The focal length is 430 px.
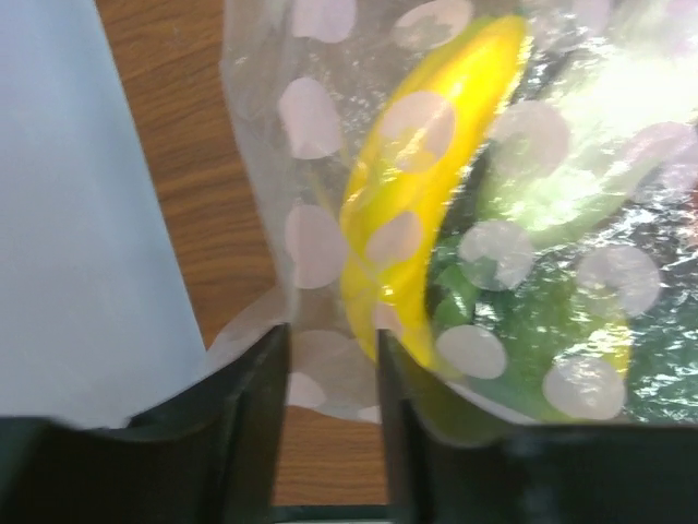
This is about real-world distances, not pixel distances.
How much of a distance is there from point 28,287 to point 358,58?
0.207 meters

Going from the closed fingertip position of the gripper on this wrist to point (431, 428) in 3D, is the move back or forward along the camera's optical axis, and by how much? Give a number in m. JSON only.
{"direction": "back", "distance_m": 0.078}

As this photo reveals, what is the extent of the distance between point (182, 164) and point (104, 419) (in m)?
0.158

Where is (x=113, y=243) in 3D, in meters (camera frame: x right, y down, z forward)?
(-0.157, -0.014, 0.273)

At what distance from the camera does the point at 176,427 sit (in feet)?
0.215

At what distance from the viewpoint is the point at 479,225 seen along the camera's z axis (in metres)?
0.167

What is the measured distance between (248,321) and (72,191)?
0.431 feet

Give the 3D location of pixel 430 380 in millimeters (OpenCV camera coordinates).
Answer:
(18, 27, 101)

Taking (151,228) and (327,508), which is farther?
(327,508)

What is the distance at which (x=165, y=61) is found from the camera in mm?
235

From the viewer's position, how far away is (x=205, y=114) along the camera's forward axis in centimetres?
23.9

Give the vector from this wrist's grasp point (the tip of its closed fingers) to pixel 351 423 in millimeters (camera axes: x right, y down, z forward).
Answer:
(5, 78, 127)

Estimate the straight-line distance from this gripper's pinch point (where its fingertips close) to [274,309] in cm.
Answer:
11.9

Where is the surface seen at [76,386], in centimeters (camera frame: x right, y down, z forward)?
(-15.7, 6.8, 23.6)

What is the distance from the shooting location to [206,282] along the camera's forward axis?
0.882 ft

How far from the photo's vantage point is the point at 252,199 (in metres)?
0.247

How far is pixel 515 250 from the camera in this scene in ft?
0.537

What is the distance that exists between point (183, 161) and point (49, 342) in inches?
4.83

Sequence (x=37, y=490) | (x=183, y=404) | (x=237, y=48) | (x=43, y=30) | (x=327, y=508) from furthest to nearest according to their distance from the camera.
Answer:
(x=327, y=508)
(x=43, y=30)
(x=237, y=48)
(x=183, y=404)
(x=37, y=490)

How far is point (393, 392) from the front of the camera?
9.8cm

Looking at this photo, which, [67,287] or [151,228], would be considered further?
[151,228]

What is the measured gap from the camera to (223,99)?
235 mm

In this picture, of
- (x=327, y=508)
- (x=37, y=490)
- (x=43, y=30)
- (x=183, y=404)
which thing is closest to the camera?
(x=37, y=490)

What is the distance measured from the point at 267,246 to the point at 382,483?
175 mm

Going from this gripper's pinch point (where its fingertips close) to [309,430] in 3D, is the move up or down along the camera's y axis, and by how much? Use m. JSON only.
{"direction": "down", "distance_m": 0.086}

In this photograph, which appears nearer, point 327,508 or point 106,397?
point 106,397
